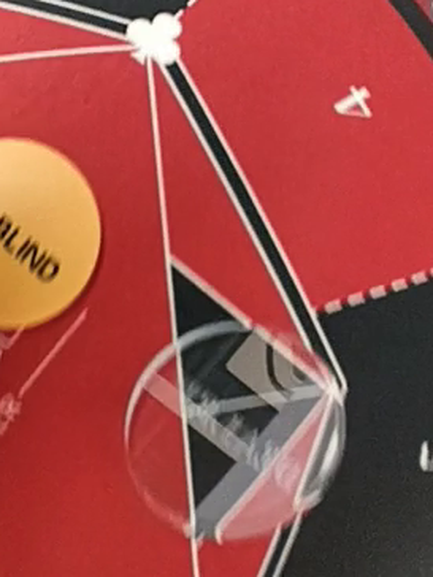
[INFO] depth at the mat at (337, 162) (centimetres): 16
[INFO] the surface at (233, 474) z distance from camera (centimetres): 15
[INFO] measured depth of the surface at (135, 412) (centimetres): 14
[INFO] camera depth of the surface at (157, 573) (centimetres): 15
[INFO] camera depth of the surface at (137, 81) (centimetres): 14
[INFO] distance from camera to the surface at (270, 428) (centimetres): 15
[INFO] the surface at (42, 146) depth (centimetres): 14
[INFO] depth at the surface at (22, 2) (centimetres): 13
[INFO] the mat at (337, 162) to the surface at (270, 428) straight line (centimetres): 8
